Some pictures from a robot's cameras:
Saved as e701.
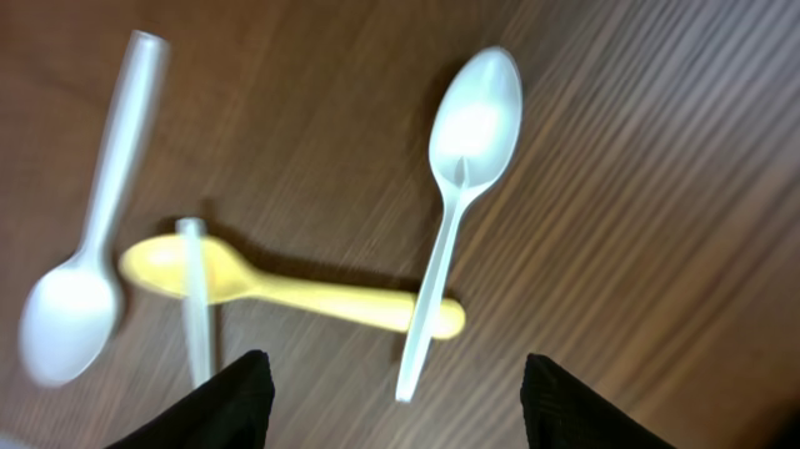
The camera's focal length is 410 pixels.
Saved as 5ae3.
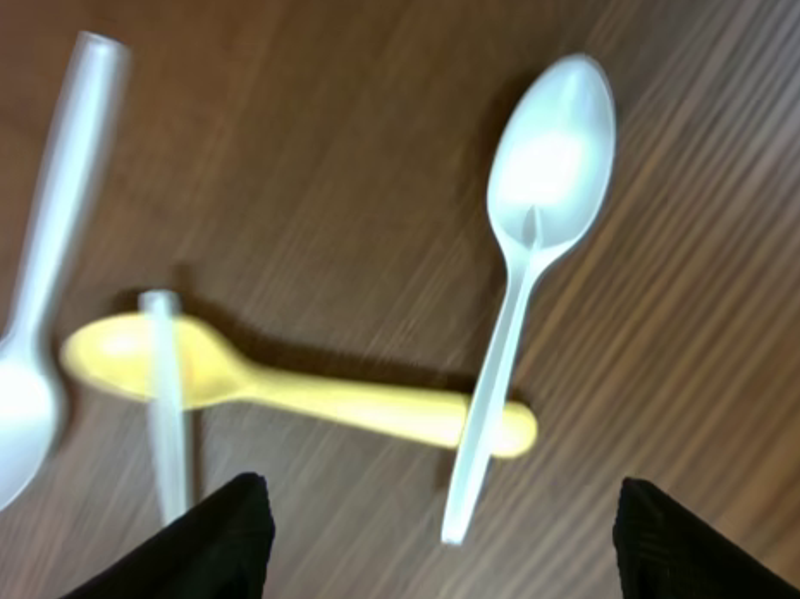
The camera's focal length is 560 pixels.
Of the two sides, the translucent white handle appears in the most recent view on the left.
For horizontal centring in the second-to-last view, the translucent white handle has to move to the right.
